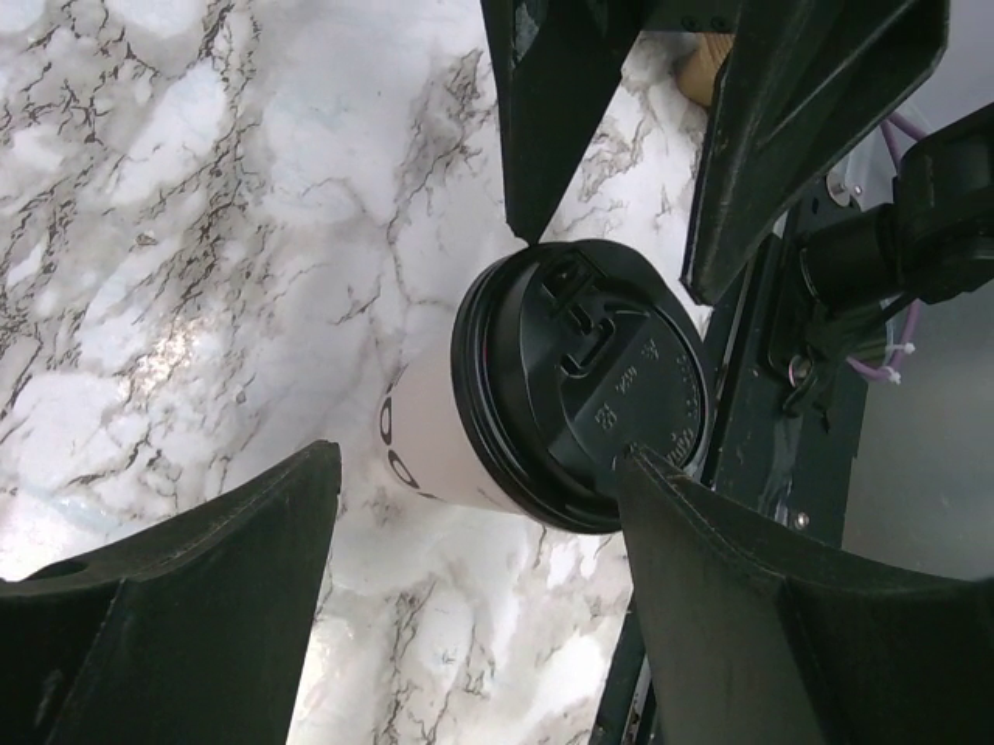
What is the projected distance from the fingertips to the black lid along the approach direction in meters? 0.032 m
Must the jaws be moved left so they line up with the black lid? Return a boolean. false
